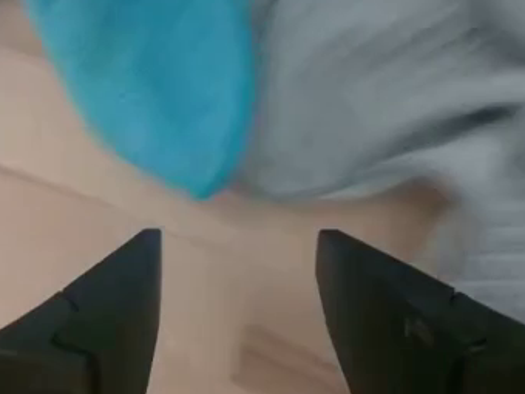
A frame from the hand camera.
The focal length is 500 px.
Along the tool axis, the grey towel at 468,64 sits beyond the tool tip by 5 centimeters.
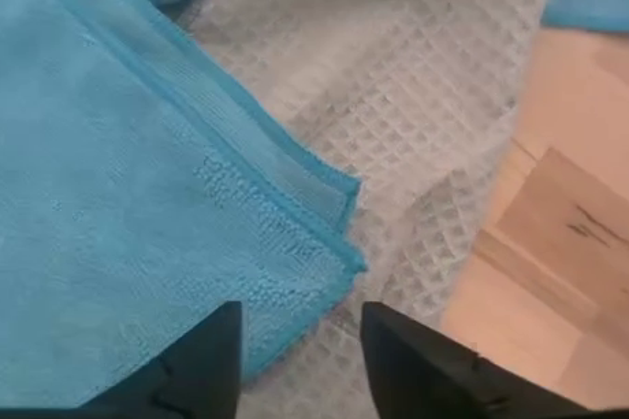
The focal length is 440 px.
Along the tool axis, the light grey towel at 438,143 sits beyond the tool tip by 8 centimeters.
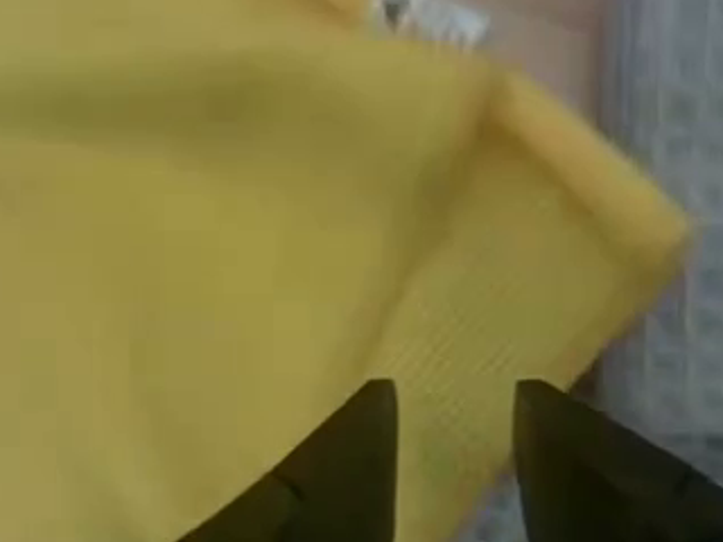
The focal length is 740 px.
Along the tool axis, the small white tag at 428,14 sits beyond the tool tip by 5 centimeters.
